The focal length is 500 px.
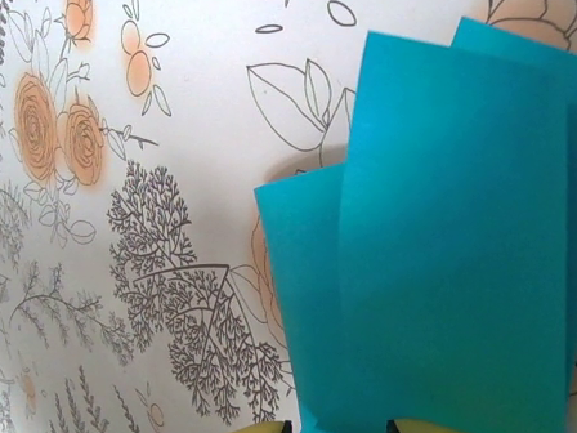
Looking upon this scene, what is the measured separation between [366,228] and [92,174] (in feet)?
0.38

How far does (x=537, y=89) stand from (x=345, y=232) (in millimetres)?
38

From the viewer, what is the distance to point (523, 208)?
0.223ft

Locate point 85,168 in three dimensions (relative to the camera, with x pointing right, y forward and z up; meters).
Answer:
(-0.066, 0.173, 0.016)

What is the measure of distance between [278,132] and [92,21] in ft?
0.28

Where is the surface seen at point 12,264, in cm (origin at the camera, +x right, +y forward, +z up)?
(-12.7, 24.3, -2.3)

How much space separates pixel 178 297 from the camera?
0.14 metres

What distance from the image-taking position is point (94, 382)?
0.628 ft

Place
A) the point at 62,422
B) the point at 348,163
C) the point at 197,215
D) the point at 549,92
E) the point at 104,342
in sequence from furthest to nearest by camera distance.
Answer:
the point at 62,422, the point at 104,342, the point at 197,215, the point at 348,163, the point at 549,92

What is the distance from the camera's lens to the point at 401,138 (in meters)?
0.08

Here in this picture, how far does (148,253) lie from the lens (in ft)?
0.49

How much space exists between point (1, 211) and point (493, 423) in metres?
0.24

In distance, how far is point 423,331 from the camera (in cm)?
8.1

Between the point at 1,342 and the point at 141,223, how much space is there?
175 millimetres

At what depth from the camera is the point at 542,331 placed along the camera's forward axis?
0.225 ft

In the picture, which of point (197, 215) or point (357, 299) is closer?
point (357, 299)

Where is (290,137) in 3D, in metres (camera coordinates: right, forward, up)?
(0.001, 0.103, 0.016)

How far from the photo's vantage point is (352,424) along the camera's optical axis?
9.6cm

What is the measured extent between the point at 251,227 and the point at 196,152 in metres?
0.03

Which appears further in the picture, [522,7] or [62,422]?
[62,422]

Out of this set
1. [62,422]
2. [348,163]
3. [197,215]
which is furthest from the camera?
[62,422]

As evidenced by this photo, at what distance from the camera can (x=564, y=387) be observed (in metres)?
0.07

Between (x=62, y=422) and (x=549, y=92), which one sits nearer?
(x=549, y=92)
